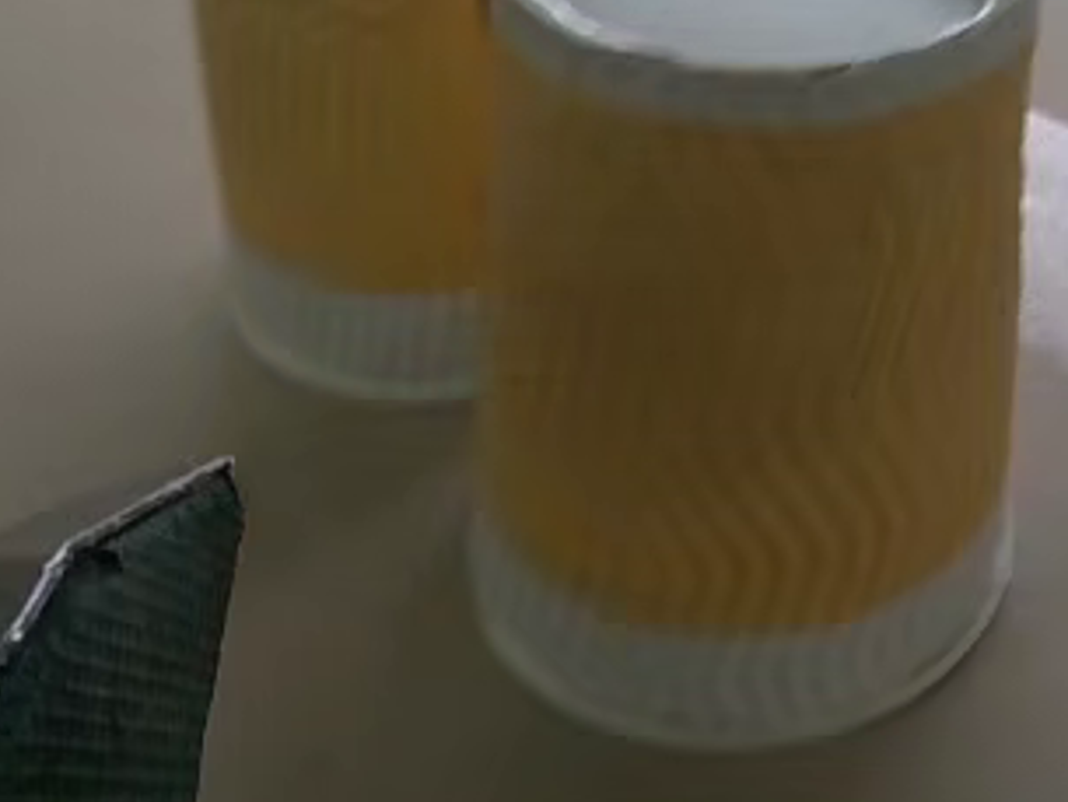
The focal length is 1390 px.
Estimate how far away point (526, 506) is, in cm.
16.6
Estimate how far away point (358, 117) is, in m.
0.189
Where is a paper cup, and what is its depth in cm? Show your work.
Location: (740, 537)
Endpoints: (490, 279), (1015, 291)
Apparent size = √((1015 − 490)² + (291 − 279)²) = 525 px
Physical size ≈ 5.8 cm
Depth = focal length × physical size ÷ apparent size = 1390 × 5.8 ÷ 525 = 15.4 cm
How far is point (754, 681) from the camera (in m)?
0.165
